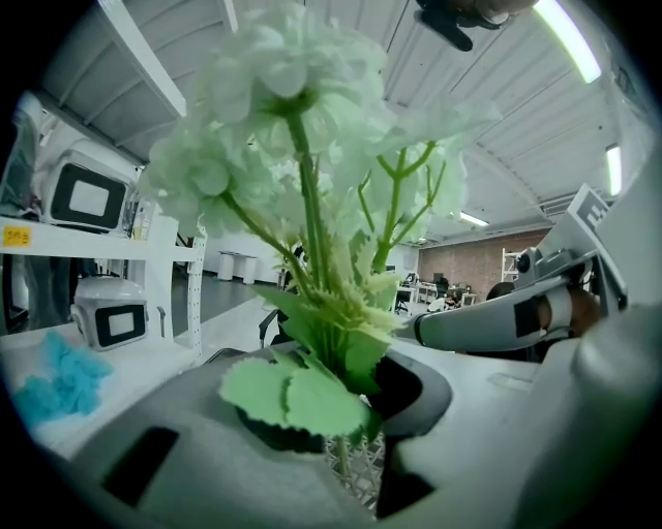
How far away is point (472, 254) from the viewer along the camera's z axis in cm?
402.6

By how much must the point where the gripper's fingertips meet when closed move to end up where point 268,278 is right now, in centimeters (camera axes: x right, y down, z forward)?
(-170.5, 40.2, 380.9)

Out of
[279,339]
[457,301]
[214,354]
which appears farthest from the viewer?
[457,301]

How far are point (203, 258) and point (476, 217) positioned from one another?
443.6cm

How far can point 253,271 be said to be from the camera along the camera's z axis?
3692mm

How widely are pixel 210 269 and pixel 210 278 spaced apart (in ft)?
1.70

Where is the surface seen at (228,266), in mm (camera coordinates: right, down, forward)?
(-2657, 124, 3526)

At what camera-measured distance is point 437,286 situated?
4220mm

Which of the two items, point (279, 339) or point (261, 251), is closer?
point (279, 339)

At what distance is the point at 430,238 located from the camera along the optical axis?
4.63 m

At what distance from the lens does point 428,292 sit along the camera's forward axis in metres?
4.68

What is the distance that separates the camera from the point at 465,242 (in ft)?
13.97

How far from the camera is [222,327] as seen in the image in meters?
1.56

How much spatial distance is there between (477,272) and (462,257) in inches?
28.67

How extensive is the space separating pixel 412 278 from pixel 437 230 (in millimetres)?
2043

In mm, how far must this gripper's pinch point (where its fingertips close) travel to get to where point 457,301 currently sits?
5172

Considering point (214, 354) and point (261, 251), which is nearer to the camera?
point (214, 354)

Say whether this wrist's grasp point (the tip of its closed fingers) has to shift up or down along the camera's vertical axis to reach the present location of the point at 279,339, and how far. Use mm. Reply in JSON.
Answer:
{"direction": "down", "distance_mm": 542}

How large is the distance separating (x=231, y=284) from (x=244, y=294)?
0.90 metres

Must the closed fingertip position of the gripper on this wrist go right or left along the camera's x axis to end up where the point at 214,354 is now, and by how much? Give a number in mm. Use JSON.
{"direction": "left", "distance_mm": 450}

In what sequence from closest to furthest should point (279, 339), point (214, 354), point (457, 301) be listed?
point (214, 354), point (279, 339), point (457, 301)

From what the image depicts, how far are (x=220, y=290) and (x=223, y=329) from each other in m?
1.29

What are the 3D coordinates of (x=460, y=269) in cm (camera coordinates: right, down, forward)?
(427.7, 26.8, 437.1)

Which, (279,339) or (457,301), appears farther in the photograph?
(457,301)

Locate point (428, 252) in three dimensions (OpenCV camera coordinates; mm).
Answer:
(3624, -326, 5367)

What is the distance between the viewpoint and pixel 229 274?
3.56m

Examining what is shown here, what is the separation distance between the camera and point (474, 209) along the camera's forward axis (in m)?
2.87
